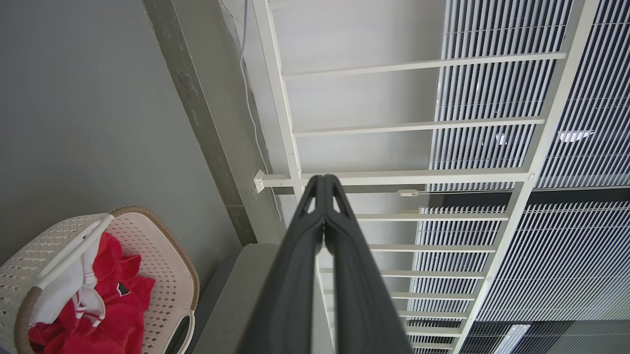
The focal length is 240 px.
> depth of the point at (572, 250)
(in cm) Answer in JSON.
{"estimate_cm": 103.4}
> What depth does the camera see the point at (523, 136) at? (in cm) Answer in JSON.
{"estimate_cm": 78.9}
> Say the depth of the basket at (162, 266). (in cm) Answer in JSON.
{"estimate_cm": 47.4}
